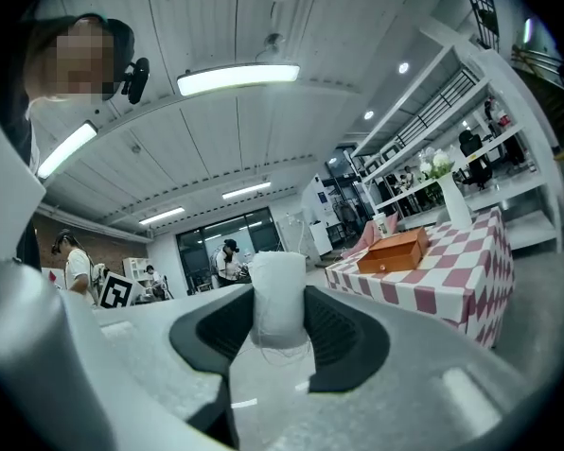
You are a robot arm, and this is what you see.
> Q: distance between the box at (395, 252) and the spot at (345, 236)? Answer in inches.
200.8in
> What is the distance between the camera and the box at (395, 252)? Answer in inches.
20.6in
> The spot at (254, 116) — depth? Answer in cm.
181.3cm
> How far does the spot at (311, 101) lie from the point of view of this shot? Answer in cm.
182.2cm
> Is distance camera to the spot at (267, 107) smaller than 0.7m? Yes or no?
No
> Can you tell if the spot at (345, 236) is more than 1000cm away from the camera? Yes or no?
No
